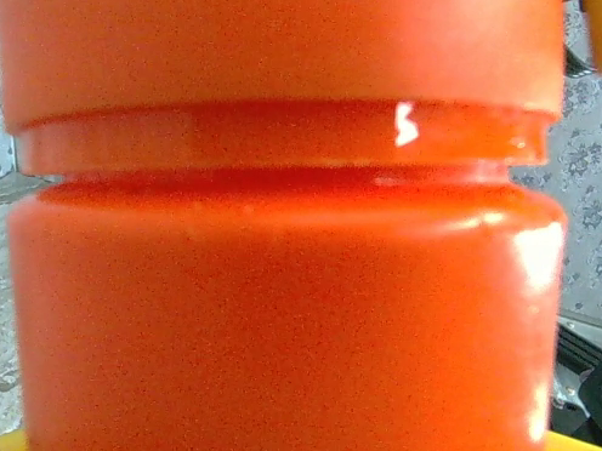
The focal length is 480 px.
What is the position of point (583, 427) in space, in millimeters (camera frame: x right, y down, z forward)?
(276, 198, 467)

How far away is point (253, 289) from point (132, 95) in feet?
0.068

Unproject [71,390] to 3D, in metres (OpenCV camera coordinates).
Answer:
(-0.024, 0.017, 0.047)

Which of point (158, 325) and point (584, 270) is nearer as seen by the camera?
point (158, 325)

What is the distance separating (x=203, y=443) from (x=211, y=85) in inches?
1.32

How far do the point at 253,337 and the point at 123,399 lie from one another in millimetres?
15

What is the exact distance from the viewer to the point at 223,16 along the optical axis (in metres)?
0.041

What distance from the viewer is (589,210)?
2.118ft

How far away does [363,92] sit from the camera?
0.141 feet

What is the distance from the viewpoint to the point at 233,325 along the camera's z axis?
0.140 feet

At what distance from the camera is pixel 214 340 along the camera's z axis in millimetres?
43

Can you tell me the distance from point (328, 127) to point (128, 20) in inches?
0.79

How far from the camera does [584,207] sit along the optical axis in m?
0.647

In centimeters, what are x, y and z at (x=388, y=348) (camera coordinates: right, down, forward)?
(0.8, 1.1, 4.4)

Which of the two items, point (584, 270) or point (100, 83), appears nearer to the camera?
point (100, 83)

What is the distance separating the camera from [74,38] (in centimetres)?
4.4

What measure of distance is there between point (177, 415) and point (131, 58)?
33 millimetres

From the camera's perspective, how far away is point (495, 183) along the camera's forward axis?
52 millimetres

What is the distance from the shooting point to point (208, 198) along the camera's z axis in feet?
0.145

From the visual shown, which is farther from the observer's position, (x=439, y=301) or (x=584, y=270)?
(x=584, y=270)
